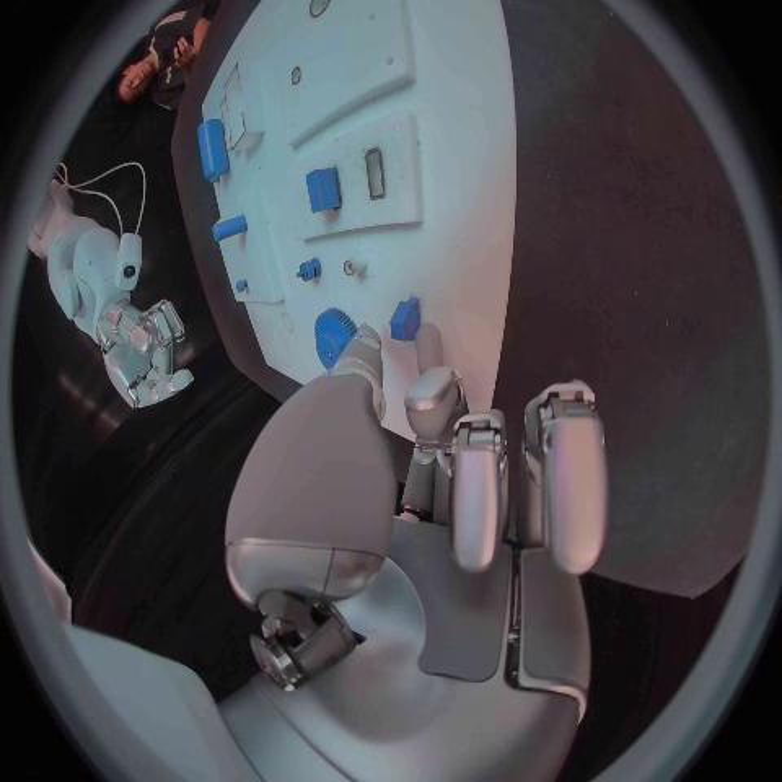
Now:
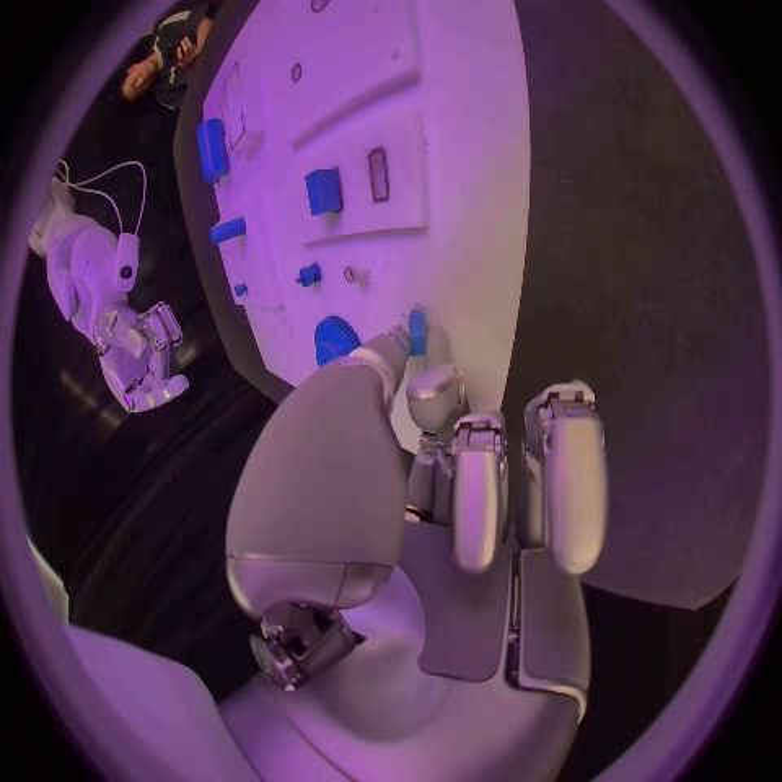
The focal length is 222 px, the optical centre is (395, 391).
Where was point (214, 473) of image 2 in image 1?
[214, 469]
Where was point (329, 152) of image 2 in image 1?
[328, 152]
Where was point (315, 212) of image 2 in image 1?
[315, 209]
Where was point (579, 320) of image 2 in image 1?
[566, 306]
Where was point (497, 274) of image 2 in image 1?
[487, 265]
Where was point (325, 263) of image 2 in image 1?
[324, 257]
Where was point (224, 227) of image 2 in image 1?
[225, 225]
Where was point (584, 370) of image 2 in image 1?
[572, 355]
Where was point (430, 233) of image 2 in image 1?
[424, 228]
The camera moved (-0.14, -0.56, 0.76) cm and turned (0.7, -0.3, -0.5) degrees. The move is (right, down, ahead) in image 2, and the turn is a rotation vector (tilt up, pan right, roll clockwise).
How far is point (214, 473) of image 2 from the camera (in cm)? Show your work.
Match in image 1: (214, 469)
Lens distortion: too large to triangulate
Depth ≈ 58.1 cm
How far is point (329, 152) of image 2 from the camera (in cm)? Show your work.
Match in image 1: (328, 152)
Lens distortion: too large to triangulate
Depth ≈ 11.2 cm
